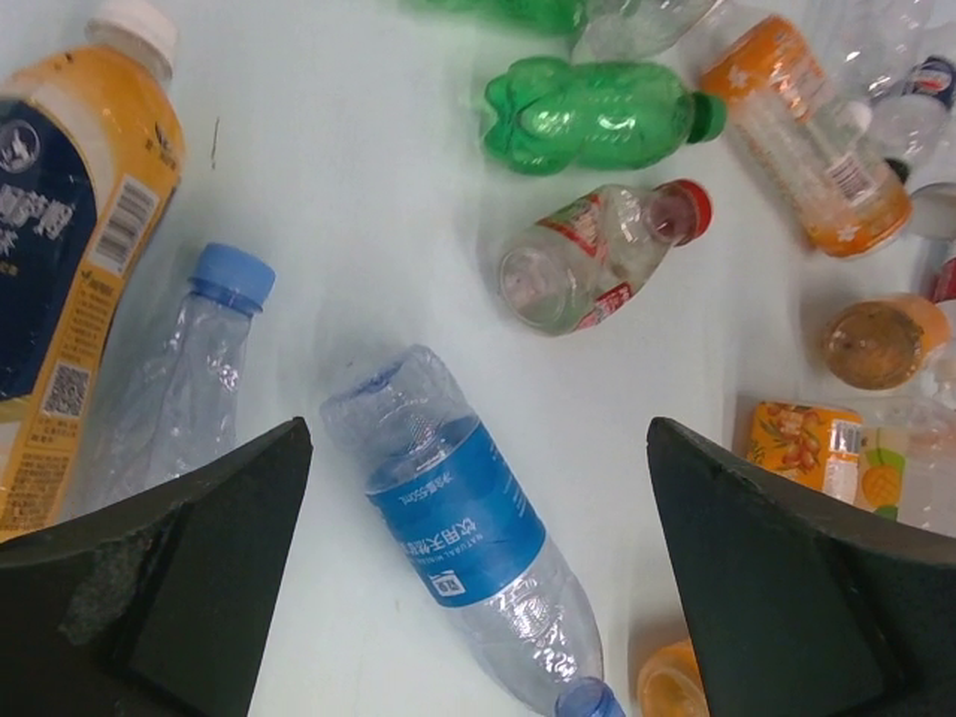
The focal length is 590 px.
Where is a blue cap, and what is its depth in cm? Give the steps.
Pixel: (230, 275)
Edges: (221, 303), (244, 252)
Span in the image = √((244 − 221)² + (303 − 252)²) = 56 px
Real span ≈ 2.4 cm
Depth = focal length × real span ÷ span in the image = 590 × 2.4 ÷ 56 = 25.3 cm
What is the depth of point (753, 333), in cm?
41.9
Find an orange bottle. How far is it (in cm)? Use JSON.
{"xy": [795, 123], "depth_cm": 38.2}
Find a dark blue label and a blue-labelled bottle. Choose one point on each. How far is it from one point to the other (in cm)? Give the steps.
Dark blue label: at (466, 526), depth ≈ 25.0 cm
Blue-labelled bottle: at (445, 493), depth ≈ 24.7 cm
Difference in the image plane ≈ 1.7 cm
Depth difference = 25.0 − 24.7 = 0.3 cm
Total distance = √(difference in the image plane² + depth difference²) = √(1.7² + 0.3²) = 1.7 cm
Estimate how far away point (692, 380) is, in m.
0.39
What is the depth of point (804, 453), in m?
0.36
